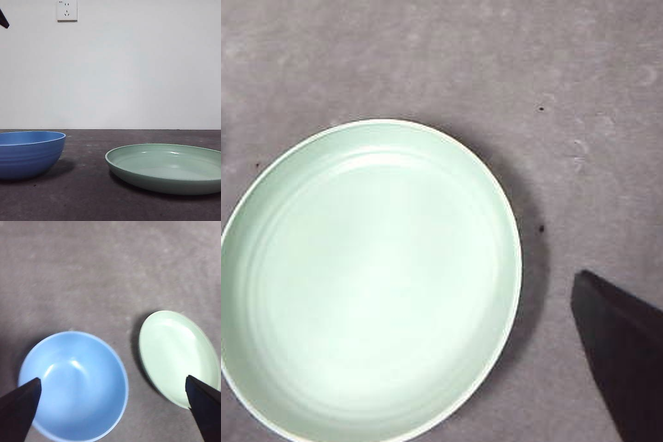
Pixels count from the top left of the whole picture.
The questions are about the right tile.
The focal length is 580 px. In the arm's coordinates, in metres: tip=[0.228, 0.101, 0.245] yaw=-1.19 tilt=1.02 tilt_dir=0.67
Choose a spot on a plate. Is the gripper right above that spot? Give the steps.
Plate: pixel (365, 283)
Where the gripper would land: (542, 435)
Error right in the picture ≈ -0.091 m
Error up in the picture ≈ 0.086 m
Picture right, in the arm's axes = (cos(yaw), sin(yaw)) = (cos(-1.19), sin(-1.19)) = (0.372, -0.928)
Picture up, in the arm's axes = (-sin(yaw), cos(yaw)) = (0.928, 0.372)
Move = error right × picture right + error up × picture up = -0.091 × (0.372, -0.928) + 0.086 × (0.928, 0.372) = (0.046, 0.116) m
New position = tip + move = (0.228, 0.101) + (0.046, 0.116) = (0.274, 0.217) m
Length of the move = √(0.046² + 0.116²) = 0.125 m
Lined up (within 0.02 m)? 0.125 ≥ 0.02, so no
